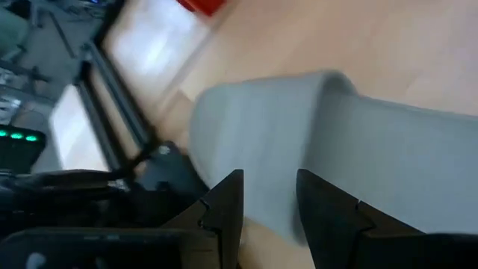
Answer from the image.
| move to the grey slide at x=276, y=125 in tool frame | 1 cm to the right; 1 cm up; 3 cm forward |
